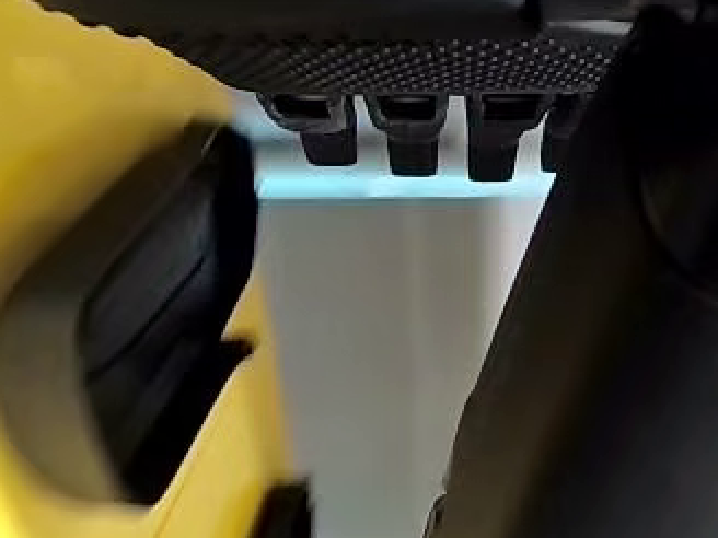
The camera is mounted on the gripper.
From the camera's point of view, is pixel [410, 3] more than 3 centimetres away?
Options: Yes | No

Yes

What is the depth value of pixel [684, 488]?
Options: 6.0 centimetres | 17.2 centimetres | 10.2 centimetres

6.0 centimetres

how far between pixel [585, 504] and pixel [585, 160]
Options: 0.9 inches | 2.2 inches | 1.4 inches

1.4 inches

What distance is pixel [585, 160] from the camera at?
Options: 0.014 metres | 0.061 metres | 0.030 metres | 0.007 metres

0.061 metres

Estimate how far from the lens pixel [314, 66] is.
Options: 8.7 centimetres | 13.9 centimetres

8.7 centimetres

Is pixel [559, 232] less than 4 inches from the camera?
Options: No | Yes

Yes

